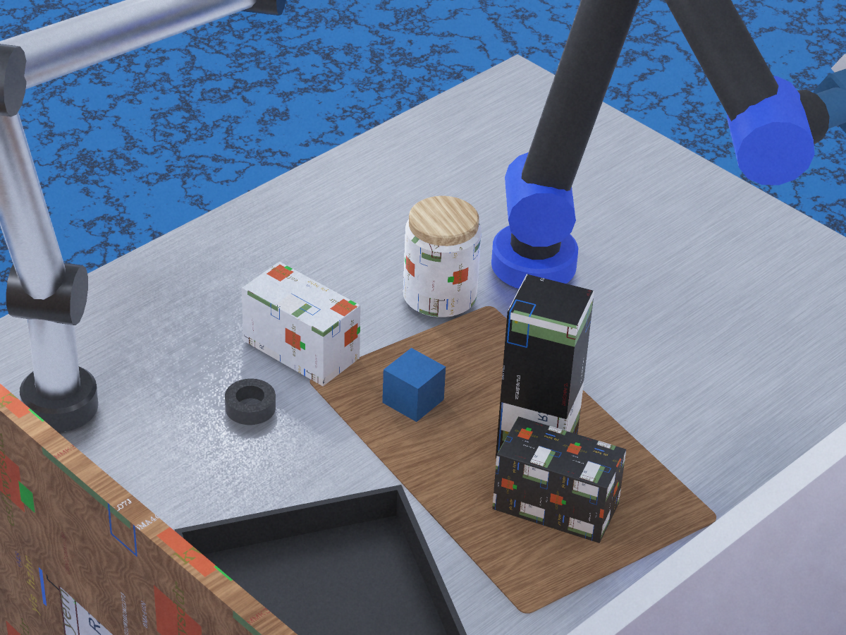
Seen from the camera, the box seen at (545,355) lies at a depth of 2.05 metres.
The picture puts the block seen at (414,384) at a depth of 2.18 metres.
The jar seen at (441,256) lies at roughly 2.28 metres from the camera.
